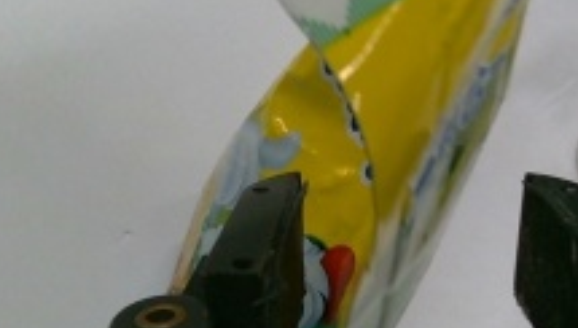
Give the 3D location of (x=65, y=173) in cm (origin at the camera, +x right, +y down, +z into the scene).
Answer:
(-8.2, 0.4, 22.7)

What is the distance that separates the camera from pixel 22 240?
20.9 centimetres

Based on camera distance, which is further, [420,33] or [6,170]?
[6,170]

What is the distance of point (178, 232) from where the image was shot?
0.224m

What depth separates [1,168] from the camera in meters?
0.223

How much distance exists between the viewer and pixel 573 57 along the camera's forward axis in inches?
14.11

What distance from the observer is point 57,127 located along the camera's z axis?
23.8 centimetres

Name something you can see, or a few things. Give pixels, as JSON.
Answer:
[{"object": "pouch", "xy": [391, 159]}]

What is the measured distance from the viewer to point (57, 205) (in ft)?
0.719

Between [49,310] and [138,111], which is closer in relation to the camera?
[49,310]

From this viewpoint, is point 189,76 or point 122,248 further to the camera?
point 189,76

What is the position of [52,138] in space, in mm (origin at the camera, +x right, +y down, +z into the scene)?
(-89, -9, 235)

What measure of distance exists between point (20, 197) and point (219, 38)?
0.386 ft

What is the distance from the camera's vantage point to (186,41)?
0.281 metres

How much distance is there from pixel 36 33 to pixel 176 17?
0.198 ft

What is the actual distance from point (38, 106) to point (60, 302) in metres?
0.083

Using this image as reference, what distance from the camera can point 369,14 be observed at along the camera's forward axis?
0.124m

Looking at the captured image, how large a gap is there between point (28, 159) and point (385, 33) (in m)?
0.157
